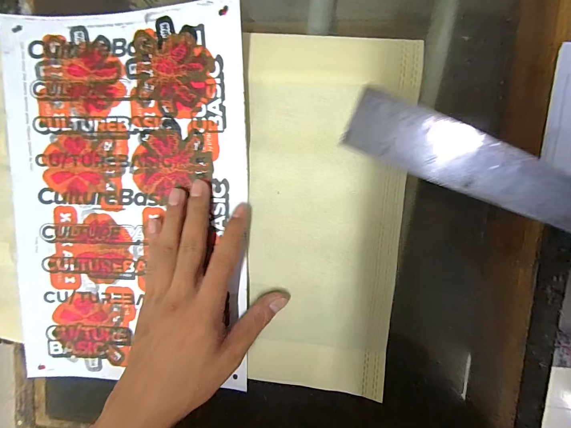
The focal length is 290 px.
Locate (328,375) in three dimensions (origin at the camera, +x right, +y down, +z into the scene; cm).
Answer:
(3.8, 14.4, 26.0)

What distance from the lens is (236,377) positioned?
0.268 m

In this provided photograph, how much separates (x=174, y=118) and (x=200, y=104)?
0.090 feet

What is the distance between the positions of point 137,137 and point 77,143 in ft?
0.187

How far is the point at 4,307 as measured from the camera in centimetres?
29.3

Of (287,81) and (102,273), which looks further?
(102,273)

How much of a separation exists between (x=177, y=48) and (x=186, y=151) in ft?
0.269

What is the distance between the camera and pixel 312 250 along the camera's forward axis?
0.249 m

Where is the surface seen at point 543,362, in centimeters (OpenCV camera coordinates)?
(21.4, 12.3, 24.1)

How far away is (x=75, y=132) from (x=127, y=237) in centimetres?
10.4

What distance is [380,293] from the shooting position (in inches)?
9.69

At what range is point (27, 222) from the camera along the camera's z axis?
10.50 inches

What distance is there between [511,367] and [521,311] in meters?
0.050

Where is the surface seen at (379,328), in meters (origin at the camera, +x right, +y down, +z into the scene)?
(0.081, 0.098, 0.251)

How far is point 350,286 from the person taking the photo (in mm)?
249

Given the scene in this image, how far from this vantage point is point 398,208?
23.9 centimetres

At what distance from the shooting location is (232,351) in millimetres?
232

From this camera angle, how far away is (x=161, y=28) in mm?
237

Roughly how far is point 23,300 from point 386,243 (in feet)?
1.103

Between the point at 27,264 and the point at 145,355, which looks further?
the point at 27,264

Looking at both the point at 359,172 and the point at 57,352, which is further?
the point at 57,352
